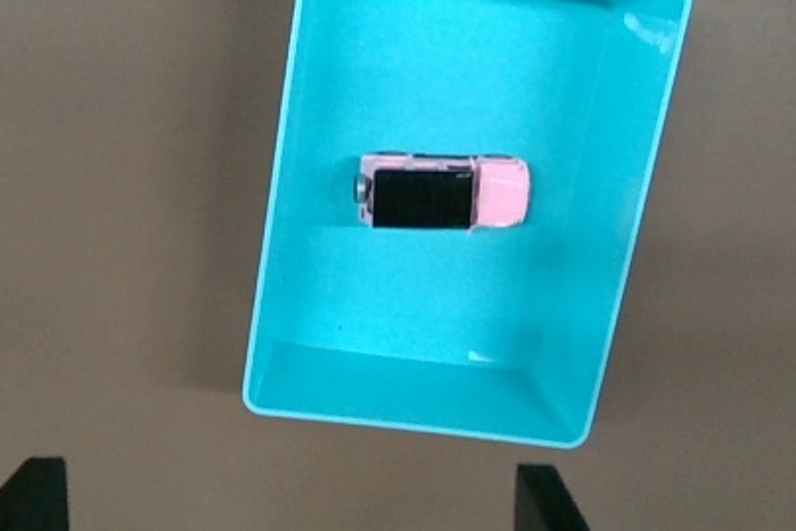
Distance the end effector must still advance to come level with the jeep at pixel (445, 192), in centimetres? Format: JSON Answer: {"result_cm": 38.4}
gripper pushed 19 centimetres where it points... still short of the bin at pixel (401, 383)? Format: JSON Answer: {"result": true}
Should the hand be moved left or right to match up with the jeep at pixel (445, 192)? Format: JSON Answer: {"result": "right"}
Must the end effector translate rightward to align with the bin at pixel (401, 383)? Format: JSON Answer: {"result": true}
